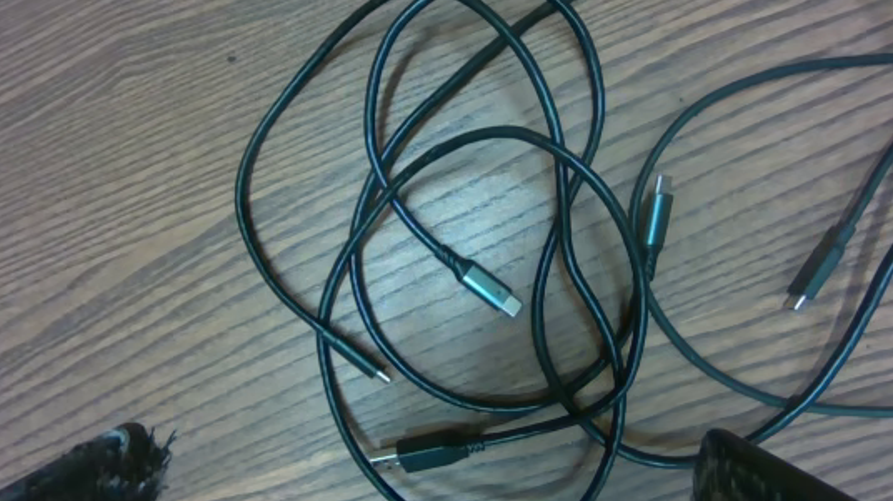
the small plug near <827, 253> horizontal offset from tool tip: 15.8 centimeters to the right
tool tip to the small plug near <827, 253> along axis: 12.7 centimeters
